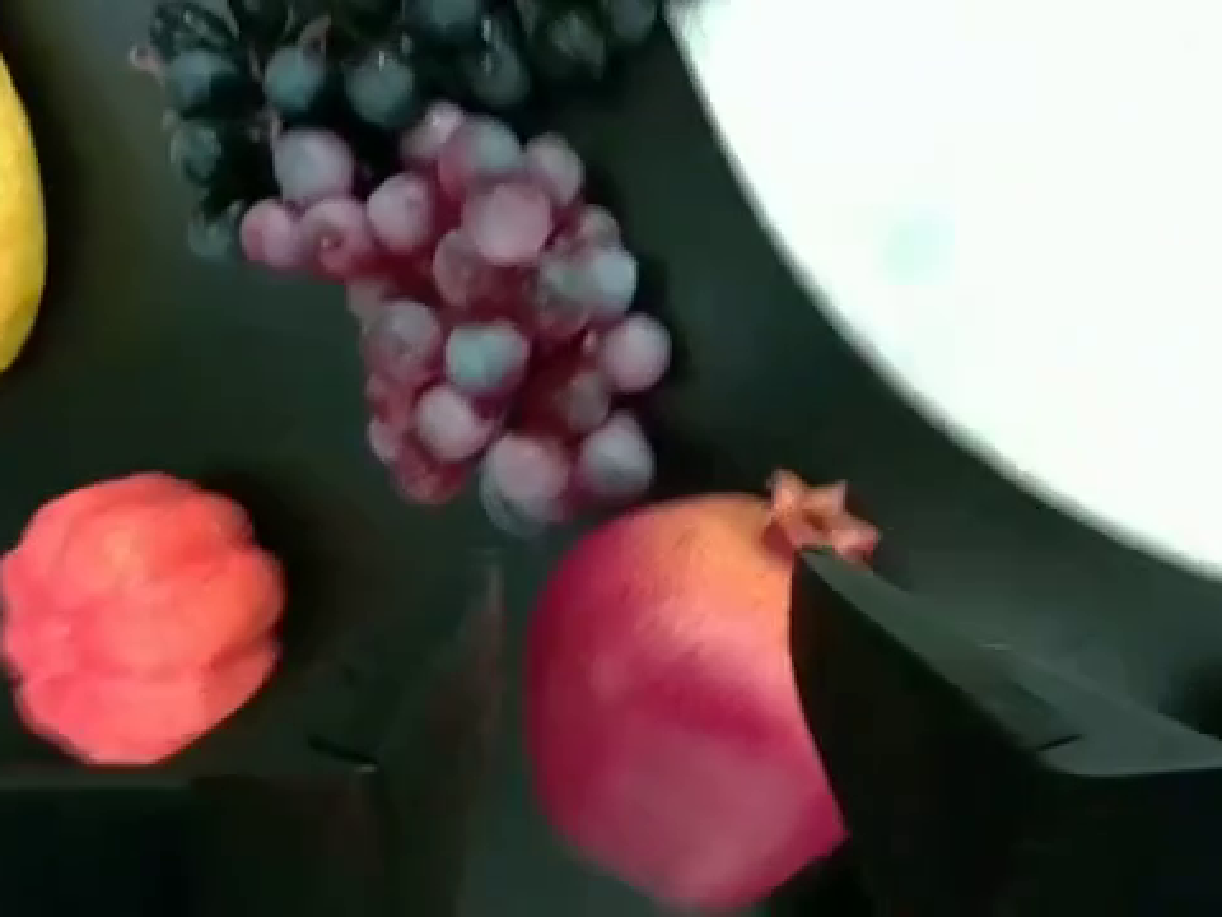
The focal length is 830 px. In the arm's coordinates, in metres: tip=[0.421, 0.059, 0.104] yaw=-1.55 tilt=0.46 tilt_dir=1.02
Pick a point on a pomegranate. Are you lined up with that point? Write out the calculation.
Pomegranate: pixel (663, 714)
Spot straight below the gripper: (741, 524)
Gap right in the image ~ -0.010 m
Gap up in the image ~ -0.032 m
Image right, in the arm's axes = (cos(yaw), sin(yaw)) = (cos(-1.55), sin(-1.55)) = (0.021, -1.000)
Image up, in the arm's axes = (-sin(yaw), cos(yaw)) = (1.000, 0.021)
Move = gap right * image right + gap up * image up = -0.010 * (0.021, -1.000) + (-0.032) * (1.000, 0.021) = (-0.032, 0.009) m
New position = tip + move = (0.421, 0.059) + (-0.032, 0.009) = (0.389, 0.068) m
Distance to move = sqrt((-0.032)**2 + 0.009**2) = 0.033 m
Lined up (within 0.02 m)? 0.033 >= 0.02, so no
